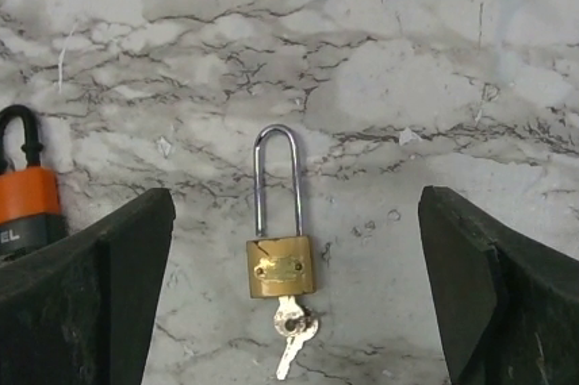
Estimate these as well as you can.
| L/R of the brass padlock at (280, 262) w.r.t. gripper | left |
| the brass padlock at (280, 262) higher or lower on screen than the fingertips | lower |
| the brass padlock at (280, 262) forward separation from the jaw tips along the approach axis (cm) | 2.5 |
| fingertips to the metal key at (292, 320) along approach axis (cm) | 0.6 |
